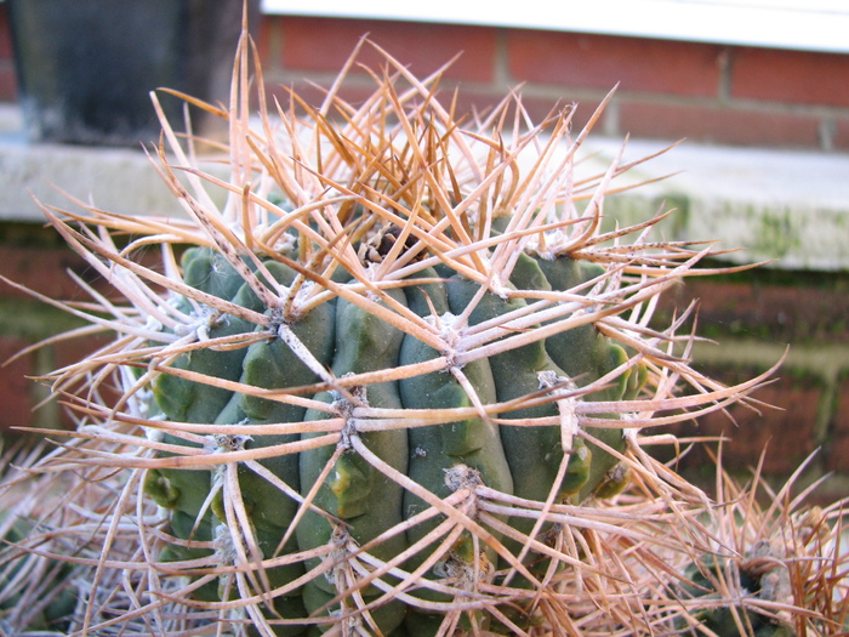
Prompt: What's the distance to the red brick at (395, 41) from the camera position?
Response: I'd estimate 114.5 cm.

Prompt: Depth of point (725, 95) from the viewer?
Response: 119.0 cm from the camera.

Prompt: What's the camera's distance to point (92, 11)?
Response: Looks like 80.6 cm.

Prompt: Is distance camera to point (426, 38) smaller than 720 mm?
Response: no

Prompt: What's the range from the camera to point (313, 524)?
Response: About 41.3 cm.

